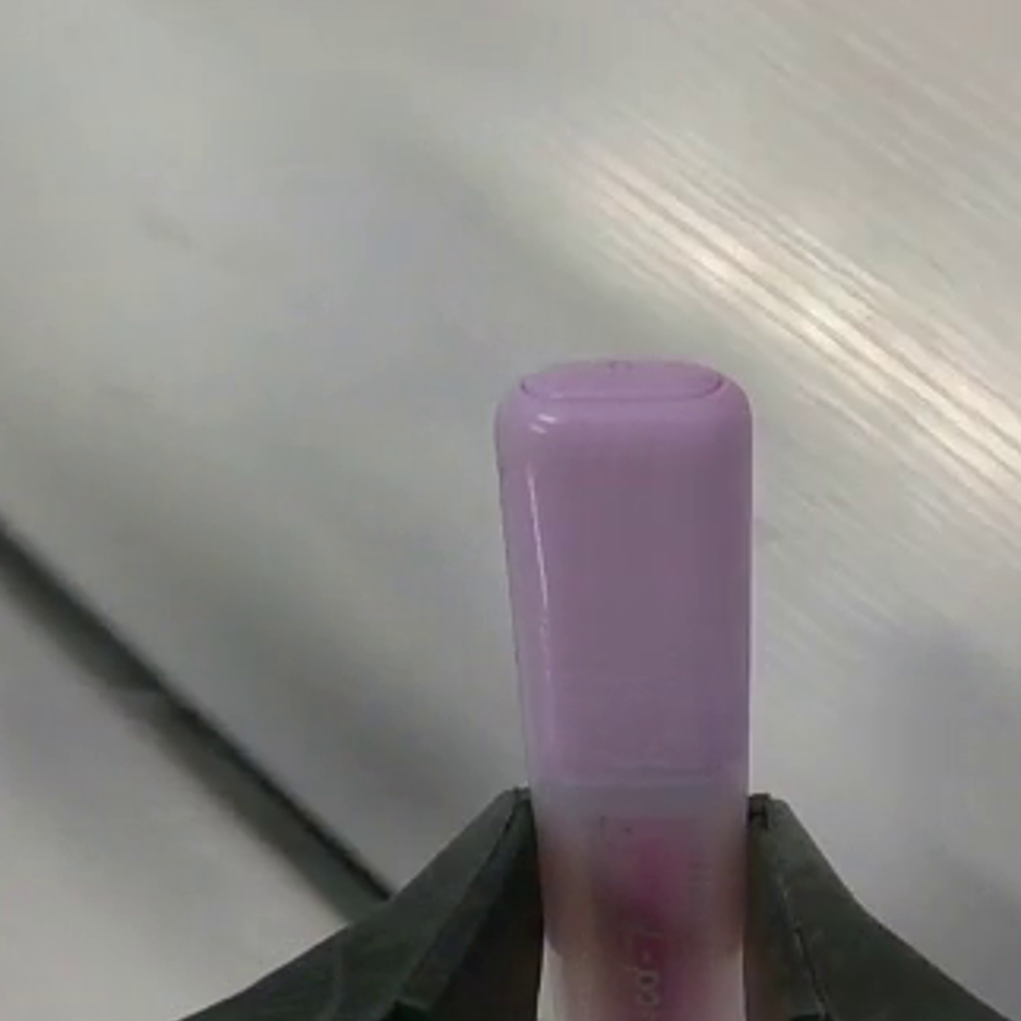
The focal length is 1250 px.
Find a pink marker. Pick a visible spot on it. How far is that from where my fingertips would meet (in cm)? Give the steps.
Where the fingertips would meet: pixel (642, 827), depth: about 14.9 cm
Pink marker: pixel (617, 453), depth: about 10.9 cm
Forward = object depth - fingertip depth = 10.9 - 14.9 = -4.0 cm
Right of the fingertips: about -0.1 cm
Down from the fingertips: about -3.8 cm
Total distance = sqrt(forward^2 + right^2 + down^2) = sqrt((-4.0)^2 + (-0.1)^2 + (-3.8)^2) = 5.5 cm
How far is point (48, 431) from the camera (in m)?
0.30
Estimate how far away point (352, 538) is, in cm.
27.5
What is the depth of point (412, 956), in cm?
9.3
